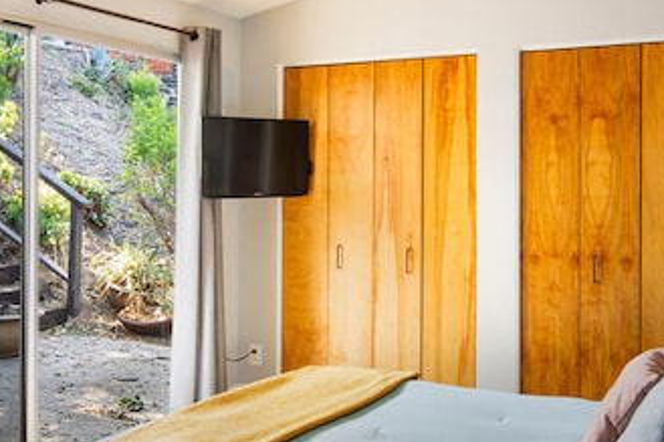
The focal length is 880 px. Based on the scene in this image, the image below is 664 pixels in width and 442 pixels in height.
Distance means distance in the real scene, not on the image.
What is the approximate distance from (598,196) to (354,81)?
155 centimetres

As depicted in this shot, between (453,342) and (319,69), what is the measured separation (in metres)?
1.79

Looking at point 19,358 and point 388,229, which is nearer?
point 19,358

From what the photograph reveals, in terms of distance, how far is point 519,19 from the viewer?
186 inches

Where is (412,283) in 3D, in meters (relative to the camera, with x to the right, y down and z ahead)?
(0.46, 0.36, 5.00)

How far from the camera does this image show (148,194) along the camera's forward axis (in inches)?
196

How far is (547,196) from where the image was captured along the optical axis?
4658 millimetres

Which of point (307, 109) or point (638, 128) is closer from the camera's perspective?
point (638, 128)

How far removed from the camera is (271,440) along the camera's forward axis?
8.85 feet

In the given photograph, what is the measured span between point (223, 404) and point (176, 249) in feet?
6.45

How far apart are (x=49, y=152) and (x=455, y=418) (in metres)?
2.41

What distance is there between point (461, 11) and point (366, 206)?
1190 mm

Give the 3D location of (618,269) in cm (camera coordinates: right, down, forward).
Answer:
(145, 25, 448)

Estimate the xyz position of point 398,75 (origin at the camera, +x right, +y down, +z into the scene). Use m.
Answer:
(0.37, -0.81, 5.05)

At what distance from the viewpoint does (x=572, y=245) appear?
15.1 ft

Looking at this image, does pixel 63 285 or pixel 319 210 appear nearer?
pixel 63 285

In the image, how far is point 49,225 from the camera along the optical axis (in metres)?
4.29

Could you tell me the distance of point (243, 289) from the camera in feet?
18.1

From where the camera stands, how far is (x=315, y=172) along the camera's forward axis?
532 cm

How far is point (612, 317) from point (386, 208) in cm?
139

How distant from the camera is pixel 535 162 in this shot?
469cm
